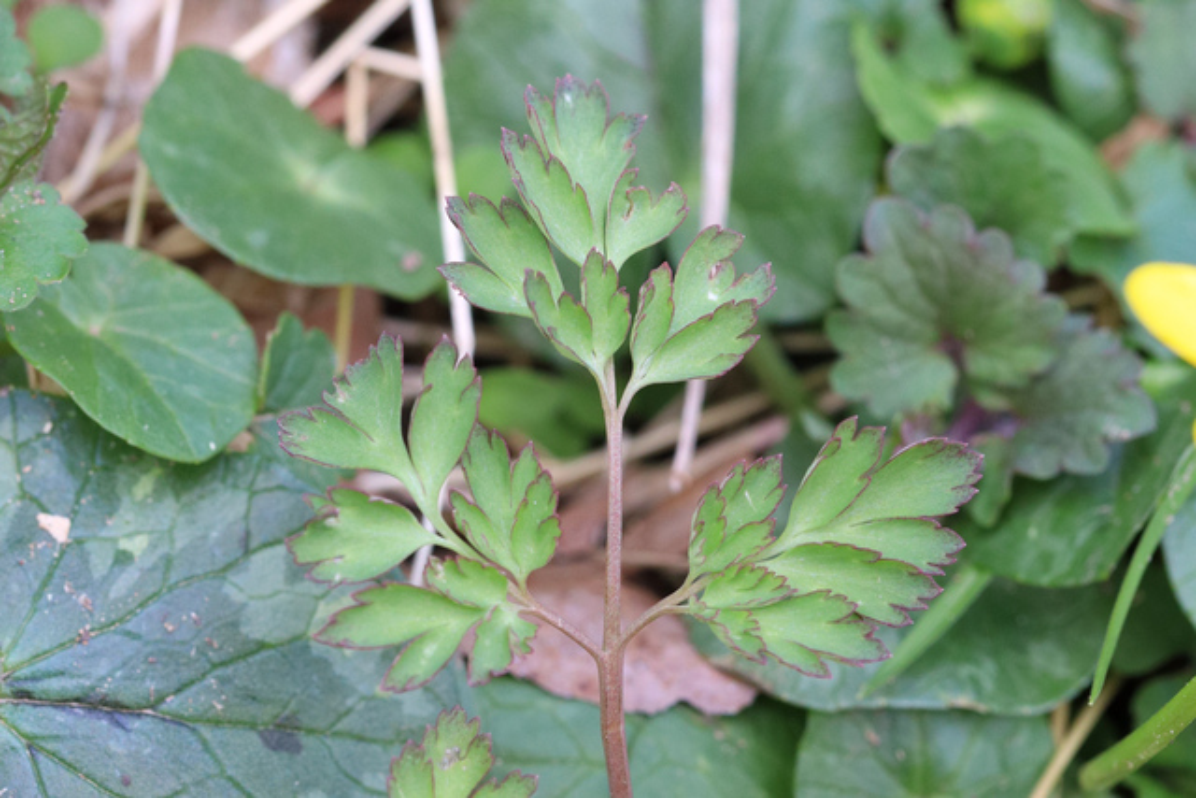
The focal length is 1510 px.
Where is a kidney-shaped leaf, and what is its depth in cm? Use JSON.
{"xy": [283, 185], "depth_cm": 16.1}
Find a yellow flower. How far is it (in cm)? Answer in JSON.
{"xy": [1167, 305], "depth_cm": 11.8}
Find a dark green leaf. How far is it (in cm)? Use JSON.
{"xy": [965, 658], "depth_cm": 14.7}
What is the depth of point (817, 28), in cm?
17.6
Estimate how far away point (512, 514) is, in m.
0.116
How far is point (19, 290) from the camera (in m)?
0.118
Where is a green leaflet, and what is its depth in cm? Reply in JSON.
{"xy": [828, 550], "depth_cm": 11.6}
